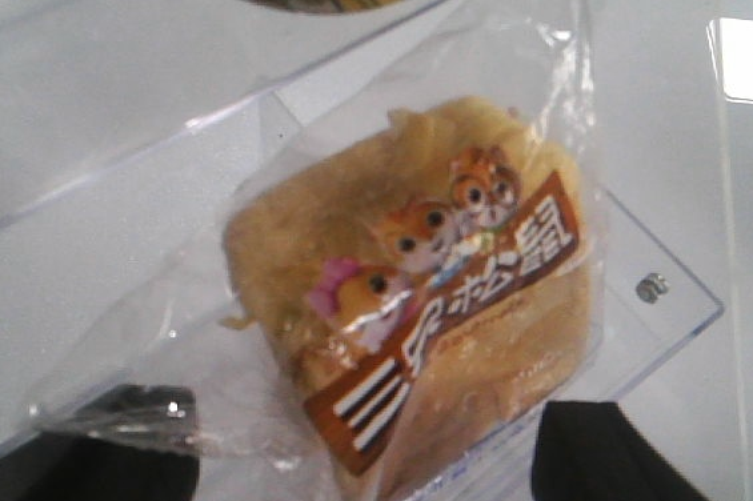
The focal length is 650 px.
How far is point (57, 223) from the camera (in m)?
0.313
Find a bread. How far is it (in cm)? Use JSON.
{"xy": [413, 272], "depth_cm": 12.3}
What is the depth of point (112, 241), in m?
0.311
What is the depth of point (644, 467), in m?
0.090
